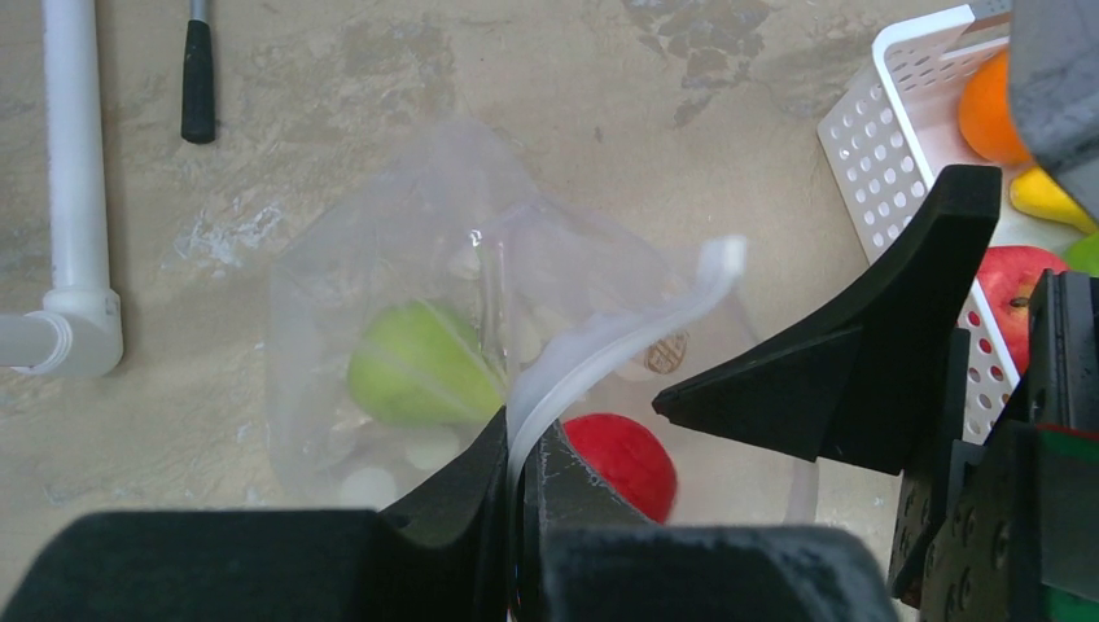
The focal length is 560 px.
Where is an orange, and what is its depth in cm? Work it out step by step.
Position in the image: (986, 123)
Edges: (978, 70), (999, 163)
Size in pixels = sqrt((999 - 978)^2 + (163 - 70)^2) = 95 px
Actual size: about 6.0 cm
Distance = focal length * actual size / size in pixels = 560 * 6.0 / 95 = 35.4 cm
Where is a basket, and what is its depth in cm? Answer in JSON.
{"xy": [890, 139], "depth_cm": 30.0}
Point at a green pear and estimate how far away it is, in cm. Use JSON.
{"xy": [421, 379], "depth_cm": 30.2}
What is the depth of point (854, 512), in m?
0.34
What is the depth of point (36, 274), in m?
0.34
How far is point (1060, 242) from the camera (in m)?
0.36
